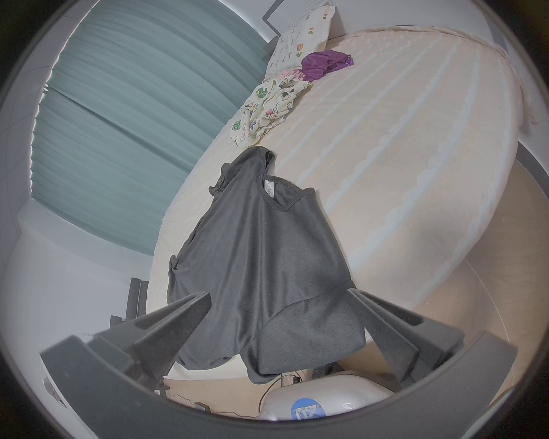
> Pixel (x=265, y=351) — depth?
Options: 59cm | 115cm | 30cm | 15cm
15cm
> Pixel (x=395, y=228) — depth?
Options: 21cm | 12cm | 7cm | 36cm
12cm
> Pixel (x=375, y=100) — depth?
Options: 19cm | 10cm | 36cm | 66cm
19cm
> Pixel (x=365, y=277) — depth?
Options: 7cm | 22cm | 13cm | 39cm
13cm
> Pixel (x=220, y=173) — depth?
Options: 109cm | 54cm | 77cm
54cm
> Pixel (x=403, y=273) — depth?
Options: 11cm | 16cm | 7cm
11cm
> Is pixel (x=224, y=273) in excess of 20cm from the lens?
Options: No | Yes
Yes
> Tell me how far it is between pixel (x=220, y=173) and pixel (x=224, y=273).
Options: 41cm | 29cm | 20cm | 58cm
41cm
